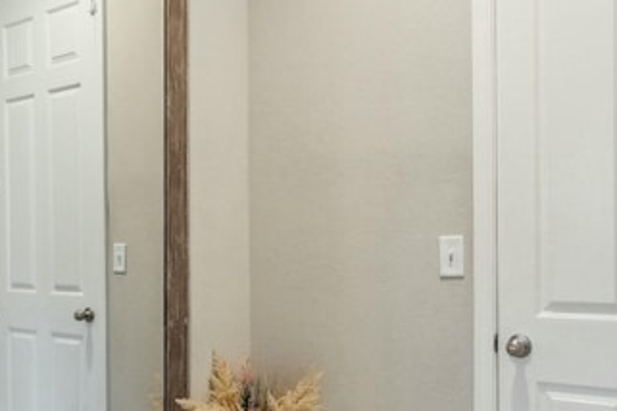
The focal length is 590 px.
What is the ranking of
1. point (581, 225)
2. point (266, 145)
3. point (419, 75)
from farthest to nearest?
point (266, 145) → point (419, 75) → point (581, 225)

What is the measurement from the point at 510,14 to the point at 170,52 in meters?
0.98

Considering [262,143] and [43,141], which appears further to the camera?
[262,143]

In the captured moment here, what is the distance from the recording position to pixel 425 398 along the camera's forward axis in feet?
5.41

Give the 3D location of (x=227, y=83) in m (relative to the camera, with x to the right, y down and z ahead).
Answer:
(-0.26, -0.40, 2.04)

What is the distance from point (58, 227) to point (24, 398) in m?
0.43

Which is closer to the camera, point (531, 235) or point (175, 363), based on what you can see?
point (531, 235)

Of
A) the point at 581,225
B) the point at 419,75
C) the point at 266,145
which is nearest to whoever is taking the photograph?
the point at 581,225

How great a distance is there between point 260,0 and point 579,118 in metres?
1.16

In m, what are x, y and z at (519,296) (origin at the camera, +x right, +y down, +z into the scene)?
(0.57, 0.25, 1.50)

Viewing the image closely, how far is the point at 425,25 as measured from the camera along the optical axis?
5.66 ft

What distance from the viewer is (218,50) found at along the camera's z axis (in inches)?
79.2

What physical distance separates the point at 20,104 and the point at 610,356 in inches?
61.8

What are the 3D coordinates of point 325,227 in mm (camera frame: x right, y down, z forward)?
(63, 75, 1884)

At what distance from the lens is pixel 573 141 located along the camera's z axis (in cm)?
146

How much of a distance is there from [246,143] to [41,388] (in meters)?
0.99

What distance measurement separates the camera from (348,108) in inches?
73.1

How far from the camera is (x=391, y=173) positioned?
5.79ft

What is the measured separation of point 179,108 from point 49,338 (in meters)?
0.75

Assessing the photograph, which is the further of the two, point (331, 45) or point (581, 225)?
point (331, 45)

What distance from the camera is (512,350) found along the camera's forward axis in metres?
1.48

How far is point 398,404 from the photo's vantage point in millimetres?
1698

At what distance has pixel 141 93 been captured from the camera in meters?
1.78
